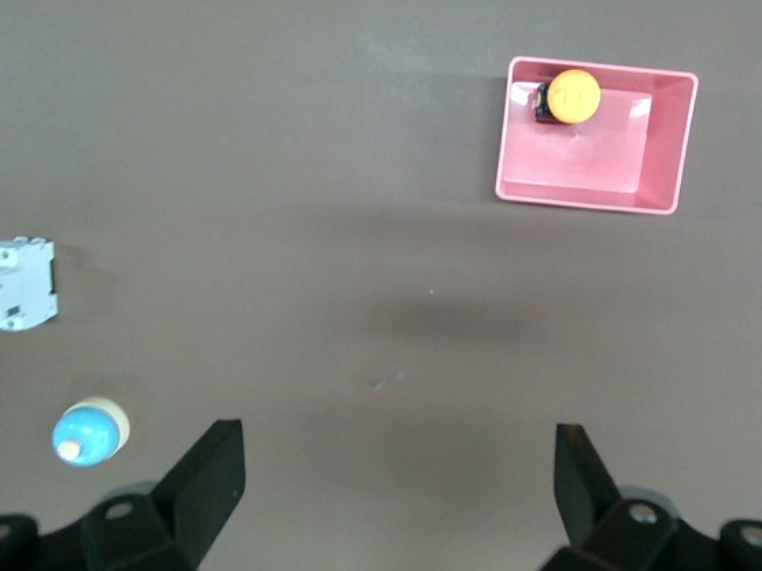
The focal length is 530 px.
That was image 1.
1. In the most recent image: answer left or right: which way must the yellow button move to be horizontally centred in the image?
Left
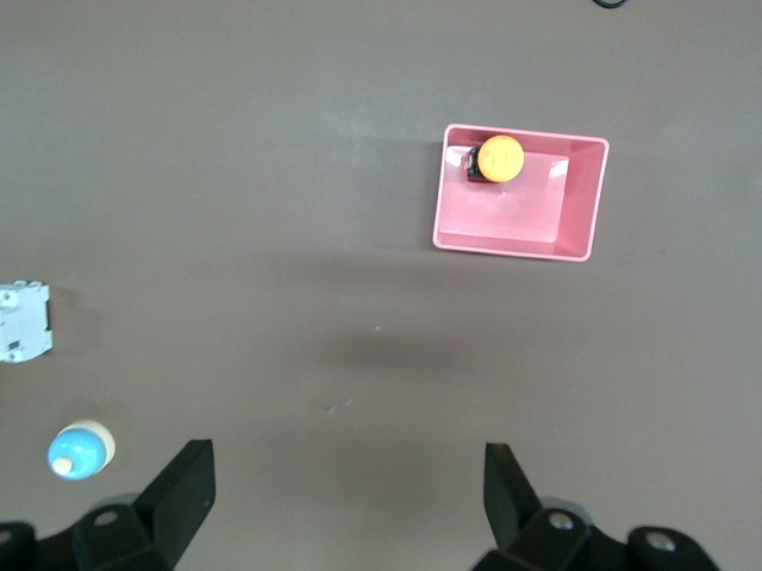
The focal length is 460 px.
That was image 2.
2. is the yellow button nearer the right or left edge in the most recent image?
Right
